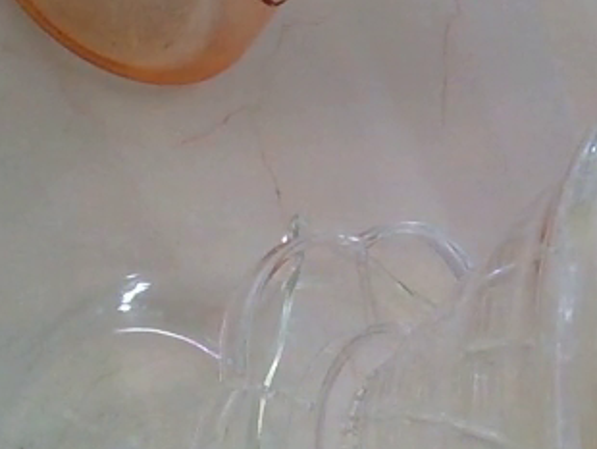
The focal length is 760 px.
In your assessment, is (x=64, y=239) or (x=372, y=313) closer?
(x=64, y=239)

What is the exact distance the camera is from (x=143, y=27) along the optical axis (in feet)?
0.937

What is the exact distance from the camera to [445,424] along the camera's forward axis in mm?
120

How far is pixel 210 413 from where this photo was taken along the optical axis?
0.868 feet

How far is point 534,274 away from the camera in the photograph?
9.0 cm

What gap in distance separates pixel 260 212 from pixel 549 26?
0.297 metres

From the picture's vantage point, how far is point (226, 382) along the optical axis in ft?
0.889

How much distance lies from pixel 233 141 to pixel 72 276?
0.085 metres

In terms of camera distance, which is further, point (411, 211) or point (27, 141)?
point (411, 211)

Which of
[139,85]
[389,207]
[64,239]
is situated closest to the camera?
[64,239]

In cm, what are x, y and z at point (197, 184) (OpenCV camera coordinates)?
(-3.6, -1.5, 28.6)

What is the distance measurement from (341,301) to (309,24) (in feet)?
0.414

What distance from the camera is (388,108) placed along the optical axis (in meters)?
0.366

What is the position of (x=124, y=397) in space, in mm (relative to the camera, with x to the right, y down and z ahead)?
(-54, 55, 247)

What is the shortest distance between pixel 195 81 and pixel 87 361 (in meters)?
0.113

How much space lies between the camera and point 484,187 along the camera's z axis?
401 mm

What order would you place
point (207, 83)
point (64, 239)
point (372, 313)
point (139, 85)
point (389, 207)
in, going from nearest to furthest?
point (64, 239) → point (139, 85) → point (207, 83) → point (372, 313) → point (389, 207)

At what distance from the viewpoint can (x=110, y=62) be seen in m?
0.266

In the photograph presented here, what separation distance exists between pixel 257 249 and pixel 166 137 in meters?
0.053

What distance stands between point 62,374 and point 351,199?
0.476 feet

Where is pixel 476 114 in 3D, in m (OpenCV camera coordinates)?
(0.099, -0.061, 0.413)

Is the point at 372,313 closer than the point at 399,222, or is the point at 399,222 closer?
the point at 372,313

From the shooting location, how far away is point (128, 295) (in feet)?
0.844
